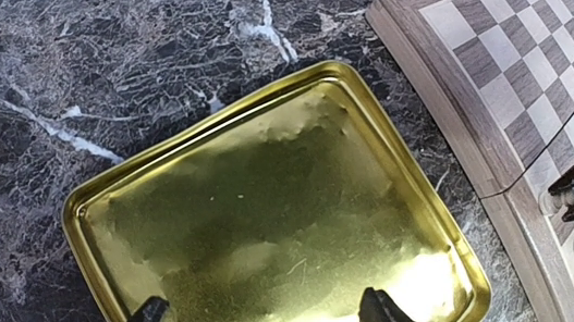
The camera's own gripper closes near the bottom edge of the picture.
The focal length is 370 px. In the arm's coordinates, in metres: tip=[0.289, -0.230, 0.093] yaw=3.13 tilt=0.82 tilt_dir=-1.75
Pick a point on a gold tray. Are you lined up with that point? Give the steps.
Gold tray: pixel (289, 205)
Spot straight below the gripper: (238, 290)
Gap right in the picture ≈ 0.025 m
Gap up in the picture ≈ 0.043 m
Picture right, in the arm's axes = (cos(yaw), sin(yaw)) = (cos(3.13), sin(3.13)) = (-1.000, 0.012)
Picture up, in the arm's axes = (-sin(yaw), cos(yaw)) = (-0.012, -1.000)
Move = gap right * picture right + gap up * picture up = 0.025 * (-1.000, 0.012) + 0.043 * (-0.012, -1.000) = (-0.026, -0.043) m
New position = tip + move = (0.289, -0.230) + (-0.026, -0.043) = (0.263, -0.273) m
Distance to move = sqrt((-0.026)^2 + (-0.043)^2) = 0.050 m
Lined up (within 0.02 m)? 0.050 >= 0.02, so no
